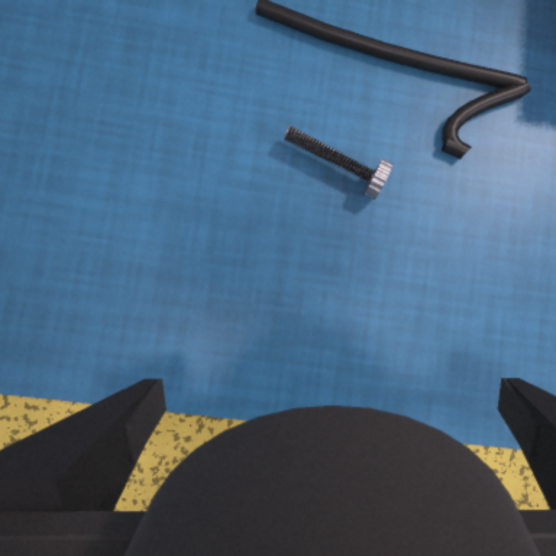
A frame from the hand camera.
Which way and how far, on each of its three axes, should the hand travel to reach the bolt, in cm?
Right 0.3cm, up 6.1cm and forward 5.6cm
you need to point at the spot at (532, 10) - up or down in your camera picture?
Up
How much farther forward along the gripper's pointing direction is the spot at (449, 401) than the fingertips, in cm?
Approx. 3.4cm
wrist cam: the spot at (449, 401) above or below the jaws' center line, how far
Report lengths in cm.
Down 2.5cm
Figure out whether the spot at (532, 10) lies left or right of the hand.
Right
